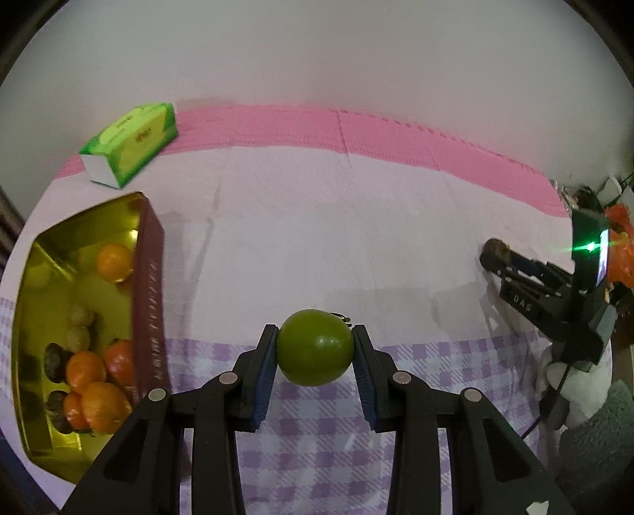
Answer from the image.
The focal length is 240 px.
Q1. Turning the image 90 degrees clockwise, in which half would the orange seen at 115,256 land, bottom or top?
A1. top

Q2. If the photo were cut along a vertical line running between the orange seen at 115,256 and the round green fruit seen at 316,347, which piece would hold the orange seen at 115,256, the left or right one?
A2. left

